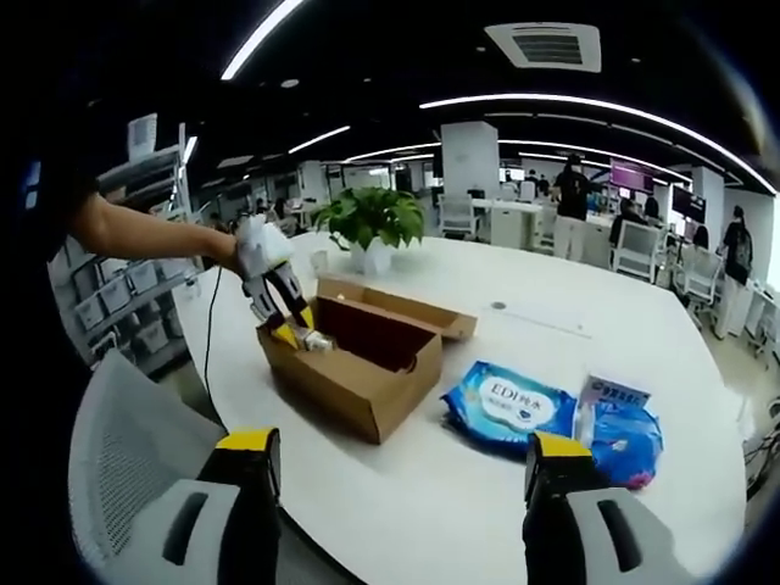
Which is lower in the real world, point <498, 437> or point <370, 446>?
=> point <370, 446>
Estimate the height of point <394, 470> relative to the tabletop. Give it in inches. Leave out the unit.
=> 0.0
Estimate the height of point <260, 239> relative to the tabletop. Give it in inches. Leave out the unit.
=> 10.0
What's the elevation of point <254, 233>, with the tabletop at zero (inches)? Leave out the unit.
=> 10.4
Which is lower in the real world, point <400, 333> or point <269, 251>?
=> point <400, 333>
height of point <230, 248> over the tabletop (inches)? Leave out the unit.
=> 9.7
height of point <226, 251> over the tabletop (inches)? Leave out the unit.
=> 9.6
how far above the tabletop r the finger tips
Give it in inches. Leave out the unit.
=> 7.3
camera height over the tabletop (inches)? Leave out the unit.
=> 11.7
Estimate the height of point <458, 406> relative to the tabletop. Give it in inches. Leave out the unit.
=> 1.5
